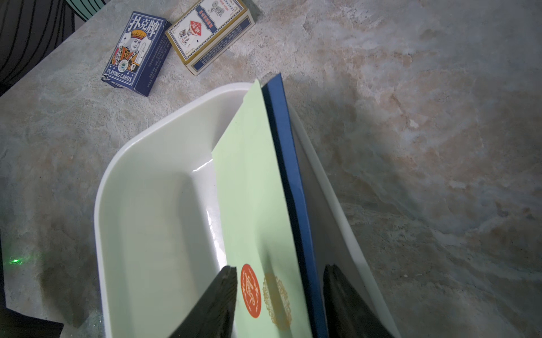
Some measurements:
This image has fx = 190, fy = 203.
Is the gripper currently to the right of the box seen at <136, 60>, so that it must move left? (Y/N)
Y
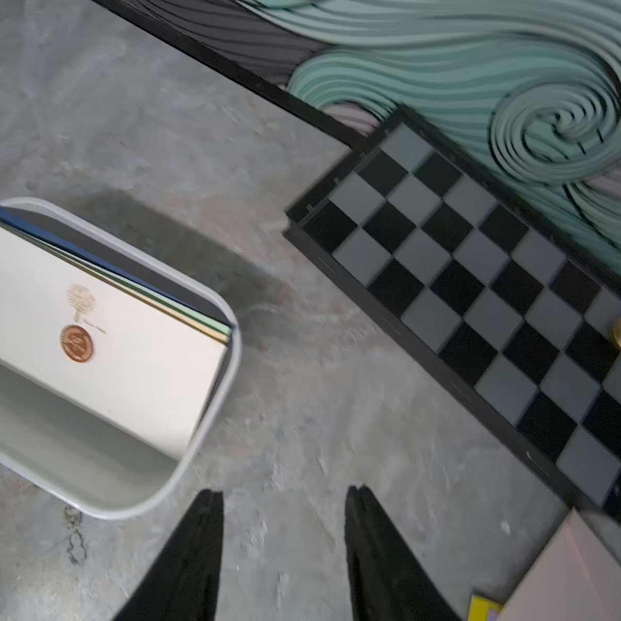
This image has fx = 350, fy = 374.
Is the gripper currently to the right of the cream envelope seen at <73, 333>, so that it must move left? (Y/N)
Y
